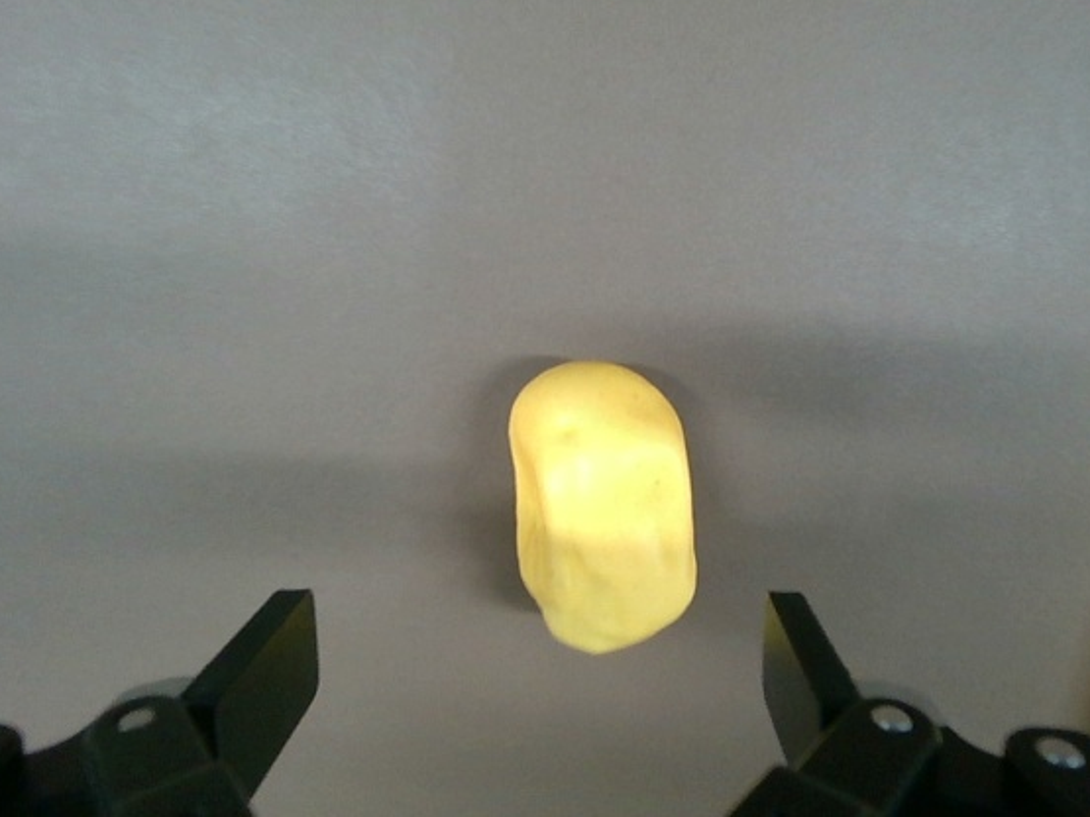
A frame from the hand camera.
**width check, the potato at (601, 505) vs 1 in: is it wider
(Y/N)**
Y

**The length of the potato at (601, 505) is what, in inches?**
Approx. 3.3 in

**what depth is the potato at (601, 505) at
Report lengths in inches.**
Approx. 8.3 in

